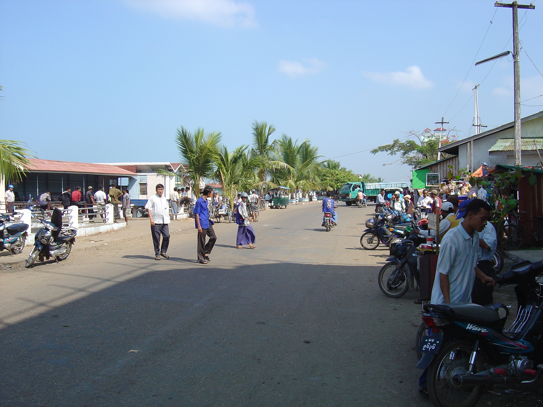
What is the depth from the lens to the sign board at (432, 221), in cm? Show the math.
Edge pixels: (433, 213), (433, 230)
True span across the line of sight ≈ 23.9 cm
Span in the image = 230 - 213 = 17 px
Focal length ≈ 430 px
Depth = focal length × true span / span in the image = 430 × 23.9 / 17 = 604.5 cm
